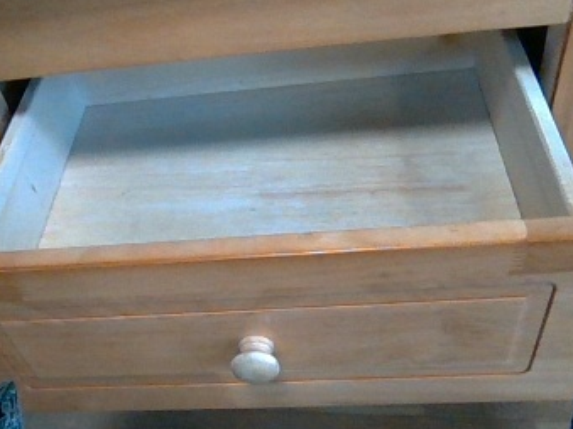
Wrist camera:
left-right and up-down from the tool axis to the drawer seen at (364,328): right by 0.06 metres; down by 0.13 metres
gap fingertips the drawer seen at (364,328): 0.24 metres
